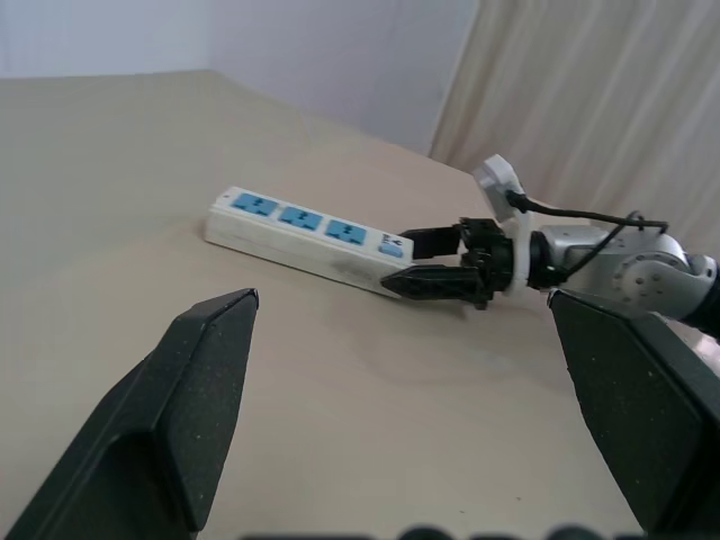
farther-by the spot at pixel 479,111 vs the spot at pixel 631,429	1.235 meters
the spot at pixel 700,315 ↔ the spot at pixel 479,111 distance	1.104 meters
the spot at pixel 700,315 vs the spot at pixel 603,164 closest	the spot at pixel 700,315
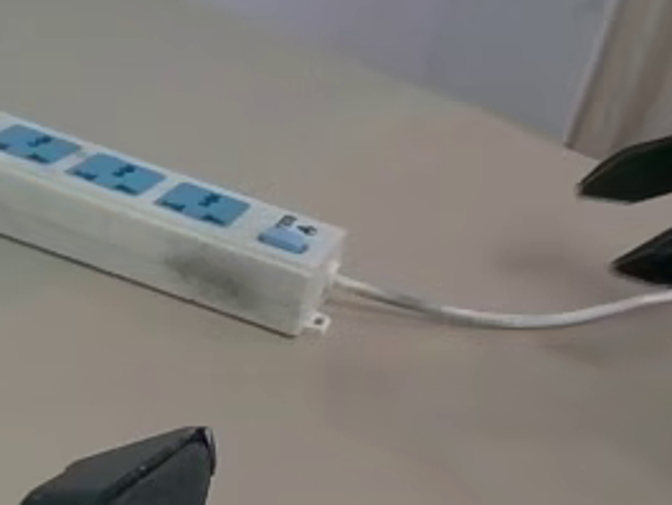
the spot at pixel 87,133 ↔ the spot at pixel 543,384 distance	0.290 meters
